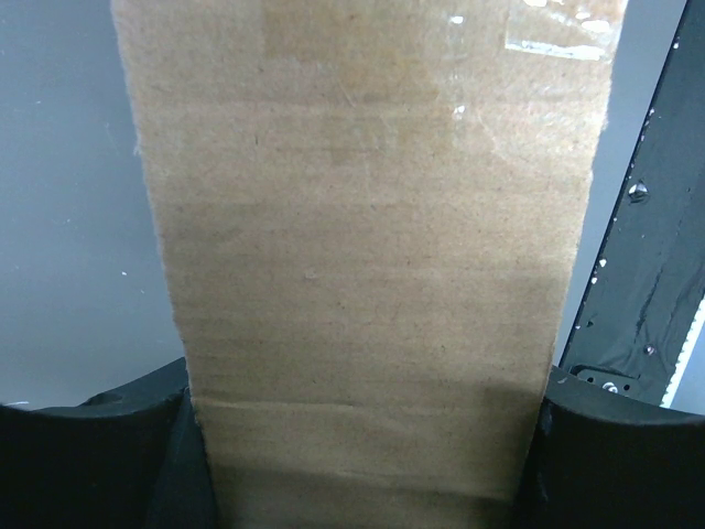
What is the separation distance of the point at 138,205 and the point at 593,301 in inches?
14.95

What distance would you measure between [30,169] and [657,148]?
1.576 feet

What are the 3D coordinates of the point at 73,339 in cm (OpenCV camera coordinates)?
(-20.7, 5.4, 30.9)

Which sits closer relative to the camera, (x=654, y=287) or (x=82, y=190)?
(x=82, y=190)

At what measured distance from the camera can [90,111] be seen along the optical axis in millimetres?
282

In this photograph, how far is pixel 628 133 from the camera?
0.357 m

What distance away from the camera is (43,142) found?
11.06 inches

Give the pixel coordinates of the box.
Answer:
[375, 220]

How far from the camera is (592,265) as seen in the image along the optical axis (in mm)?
376

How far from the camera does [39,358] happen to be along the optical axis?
30.7cm

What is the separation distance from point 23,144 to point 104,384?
0.574ft

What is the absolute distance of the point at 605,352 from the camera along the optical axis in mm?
389

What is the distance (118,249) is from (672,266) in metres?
0.459

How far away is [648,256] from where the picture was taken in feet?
1.239

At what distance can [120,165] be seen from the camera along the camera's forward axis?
0.292 meters

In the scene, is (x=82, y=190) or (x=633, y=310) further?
(x=633, y=310)

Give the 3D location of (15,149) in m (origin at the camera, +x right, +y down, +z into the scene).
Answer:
(-0.224, -0.076, 0.279)

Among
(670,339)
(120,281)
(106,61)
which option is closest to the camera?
(106,61)
